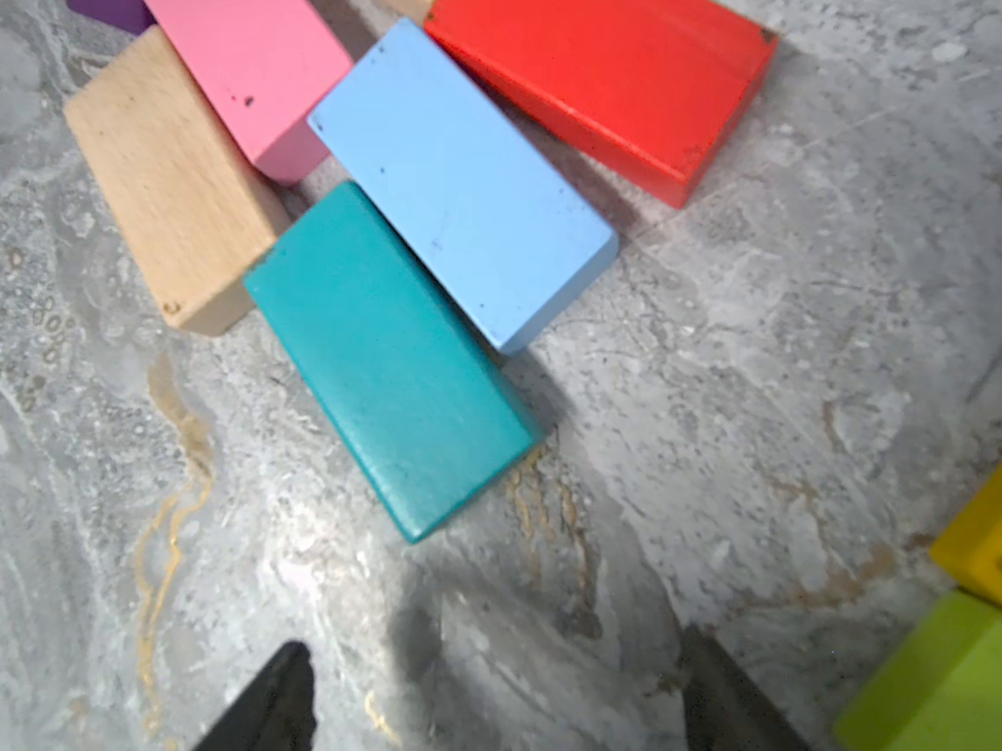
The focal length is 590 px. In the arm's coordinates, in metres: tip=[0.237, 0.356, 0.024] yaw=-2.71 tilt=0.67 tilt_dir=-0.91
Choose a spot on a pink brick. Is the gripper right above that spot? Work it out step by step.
Pink brick: at (257, 44)
Going straight down, the gripper lands at: (519, 648)
Offset right in the picture: about -0.052 m
Offset up in the picture: about 0.111 m
Picture right, in the arm's axes = (cos(yaw), sin(yaw)) = (cos(-2.71), sin(-2.71)) = (-0.908, -0.418)
Picture up, in the arm's axes = (-sin(yaw), cos(yaw)) = (0.418, -0.908)
Move = offset right * picture right + offset up * picture up = -0.052 * (-0.908, -0.418) + 0.111 * (0.418, -0.908) = (0.094, -0.079) m
Target = tip + move = (0.237, 0.356) + (0.094, -0.079) = (0.331, 0.277) m
Length of the move = sqrt(0.094^2 + (-0.079)^2) = 0.123 m
Lined up (within 0.02 m)? 0.123 >= 0.02, so no
